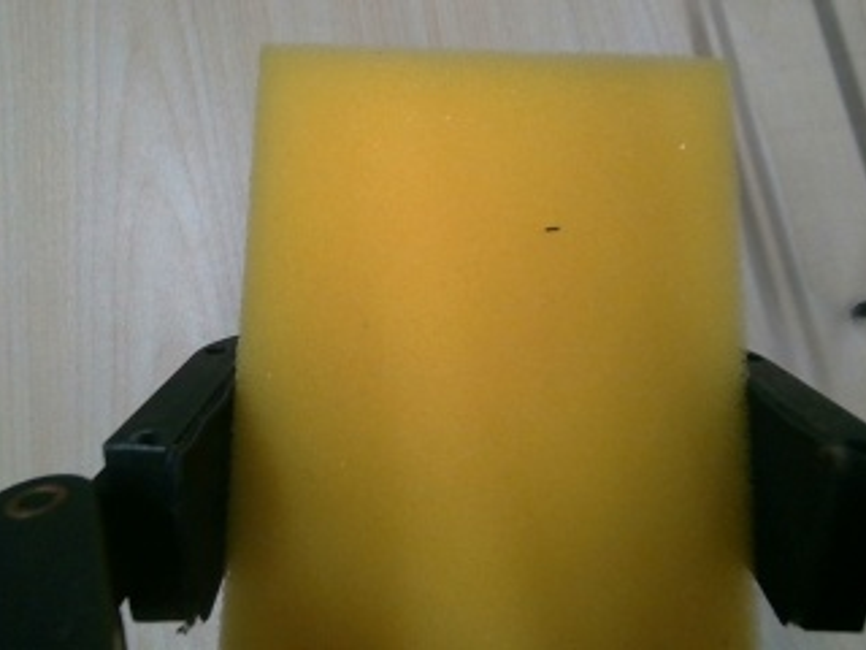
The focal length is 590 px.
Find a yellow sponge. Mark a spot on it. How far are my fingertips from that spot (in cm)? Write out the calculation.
Where the fingertips would meet: at (459, 358), depth ≈ 11.2 cm
Yellow sponge: at (491, 366), depth ≈ 7.6 cm
Forward = object depth - fingertip depth = 7.6 - 11.2 = -3.6 cm
Right of the fingertips ≈ 0.1 cm
Down from the fingertips ≈ -0.1 cm
Total distance = sqrt(forward^2 + right^2 + down^2) = sqrt((-3.6)^2 + 0.1^2 + (-0.1)^2) = 3.6 cm
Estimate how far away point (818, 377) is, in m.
0.143
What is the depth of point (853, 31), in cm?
15.8
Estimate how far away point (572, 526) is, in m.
0.074
